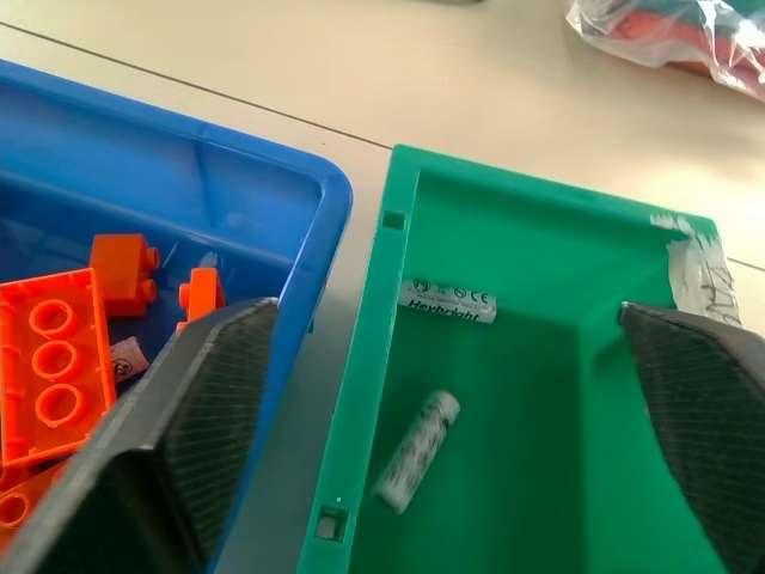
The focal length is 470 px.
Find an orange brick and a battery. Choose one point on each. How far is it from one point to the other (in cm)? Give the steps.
Orange brick: at (123, 262), depth ≈ 19.7 cm
Battery: at (399, 481), depth ≈ 18.2 cm
Difference in the image plane ≈ 14.4 cm
Depth difference = 19.7 − 18.2 = 1.5 cm
Straight-line distance = √(difference in the image plane² + depth difference²) = √(14.4² + 1.5²) = 14.5 cm
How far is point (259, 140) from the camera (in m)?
0.173
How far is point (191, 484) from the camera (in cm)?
6.1
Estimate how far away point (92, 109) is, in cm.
17.2
